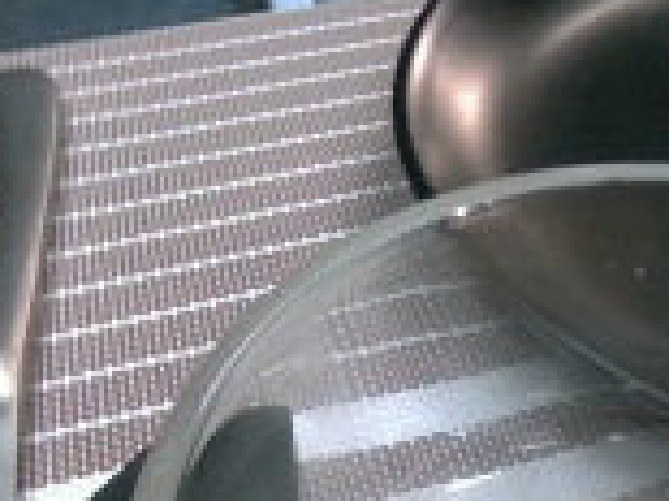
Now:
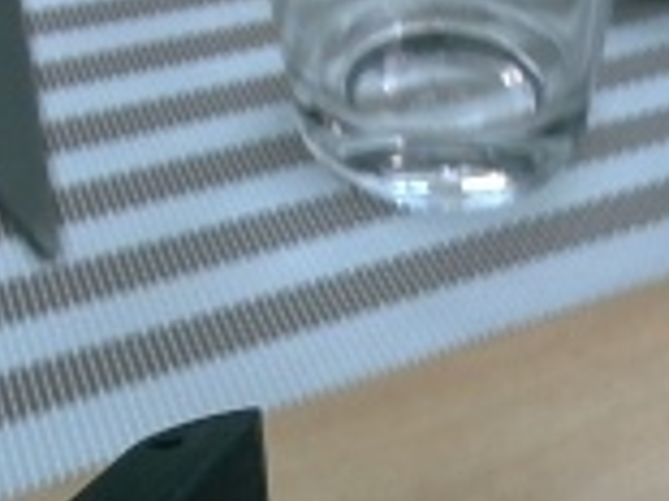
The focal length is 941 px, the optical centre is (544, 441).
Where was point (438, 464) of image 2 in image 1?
out of view
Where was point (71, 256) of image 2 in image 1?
out of view
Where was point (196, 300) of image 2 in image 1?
out of view
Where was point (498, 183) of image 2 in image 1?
out of view
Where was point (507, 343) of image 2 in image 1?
out of view
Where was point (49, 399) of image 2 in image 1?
out of view
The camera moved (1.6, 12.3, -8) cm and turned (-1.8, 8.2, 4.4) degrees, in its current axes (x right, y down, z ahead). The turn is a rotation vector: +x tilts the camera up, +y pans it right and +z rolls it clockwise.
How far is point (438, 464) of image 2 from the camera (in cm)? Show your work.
Same point in image 1: out of view, so can't triangulate
Depth by eye ≈ 15.9 cm
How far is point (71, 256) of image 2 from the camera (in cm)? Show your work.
Same point in image 1: out of view, so can't triangulate
Depth by eye ≈ 18.0 cm
